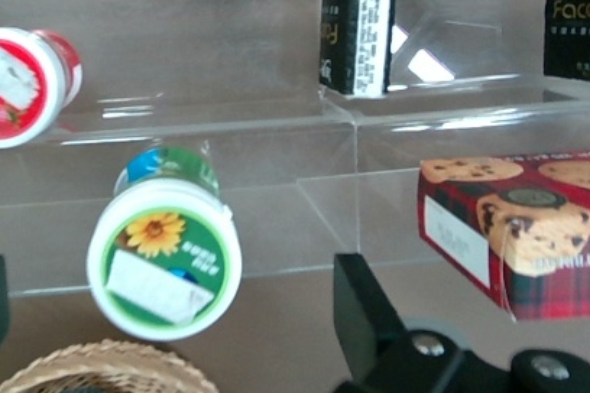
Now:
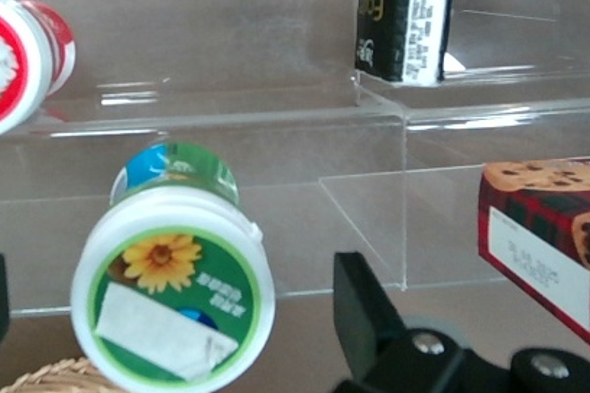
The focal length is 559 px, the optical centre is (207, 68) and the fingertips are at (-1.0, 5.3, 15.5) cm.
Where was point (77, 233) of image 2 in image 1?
[88, 222]
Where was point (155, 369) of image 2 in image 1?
[151, 315]
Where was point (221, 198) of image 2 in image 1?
[202, 188]
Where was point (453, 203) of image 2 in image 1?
[398, 194]
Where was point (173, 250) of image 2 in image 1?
[164, 225]
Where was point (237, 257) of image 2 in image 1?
[212, 230]
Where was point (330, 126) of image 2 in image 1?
[294, 132]
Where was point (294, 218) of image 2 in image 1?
[265, 209]
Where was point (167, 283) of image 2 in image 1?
[159, 250]
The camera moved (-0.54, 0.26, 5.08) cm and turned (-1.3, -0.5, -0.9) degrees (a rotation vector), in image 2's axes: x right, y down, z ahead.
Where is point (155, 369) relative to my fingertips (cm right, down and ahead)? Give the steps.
In image 1: (151, 315)
Lens distortion: small
Without the rotation = (151, 315) rotated by (1.3, 0.5, 0.9) degrees = (153, 299)
Disparity in y = 299 - 369 = -70 px
Pixels from centre = 299 - 68 = 231 px
Depth = (focal length × move down - pixels from centre × move ahead) / disparity = (559 × 0.26 - 231 × 5.08) / (-70) = (145.34 - 1173.48) / (-70) = -1028.14 / (-70) = 14.7 cm
Right of the camera = (x - centre x) × depth / focal length = (155 - 207) × 14.7 / 559 = -1.4 cm
Down from the camera = (y - centre y) × depth / focal length = (369 - 68) × 14.7 / 559 = 7.9 cm
Offset = (right, down, depth) - fingertips = (-1.4, 7.9, 14.7) - (-1.0, 5.3, 15.5) = (-0.4, 2.6, -0.8) cm
Between the fingers? no
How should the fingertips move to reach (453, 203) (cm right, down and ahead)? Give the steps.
In image 1: (398, 194)
Lens distortion: small
Without the rotation = (398, 194) rotated by (1.3, 0.5, 0.9) degrees = (401, 184)
Disparity in x = 401 - 453 = -52 px
Pixels from centre = 401 - 207 = 194 px
Depth = (focal length × move right - pixels from centre × move ahead) / disparity = (559 × (-0.54) - 194 × 5.08) / (-52) = (-301.86 - 985.52) / (-52) = -1287.38 / (-52) = 24.8 cm
Right of the camera = (x - centre x) × depth / focal length = (453 - 207) × 24.8 / 559 = 10.9 cm
Down from the camera = (y - centre y) × depth / focal length = (203 - 68) × 24.8 / 559 = 6.0 cm
Offset = (right, down, depth) - fingertips = (10.9, 6.0, 24.8) - (-1.0, 5.3, 15.5) = (11.9, 0.7, 9.3) cm
Between the fingers? no
